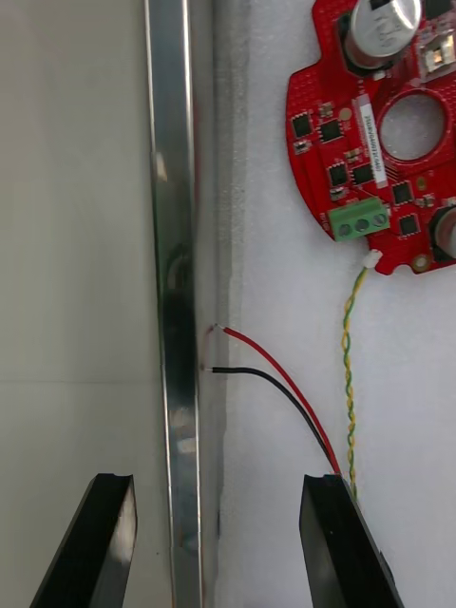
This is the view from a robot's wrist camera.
what is distance of the surface at column 360, row 129 to the camera
Report lengths in cm. 11.2 cm
Pick the nearer of the surface at column 285, row 106 and the surface at column 149, row 363. the surface at column 285, row 106
Looking at this photo, is the surface at column 430, row 289 farther from the camera than the surface at column 241, row 553? Return a boolean. false
The surface at column 24, row 18: more than 21 cm from the lens or not? Return a boolean. false
distance from camera to the surface at column 263, row 219, in cm? 12.7 cm
how far away is the surface at column 149, row 363 from the surface at column 263, row 219
Report lengths in cm. 7.2 cm
Distance of the surface at column 360, row 129 relative to the surface at column 430, row 289, in cm? 6.1 cm
How far does the surface at column 241, row 553 sit from the surface at column 24, row 18, in cm? 22.1 cm
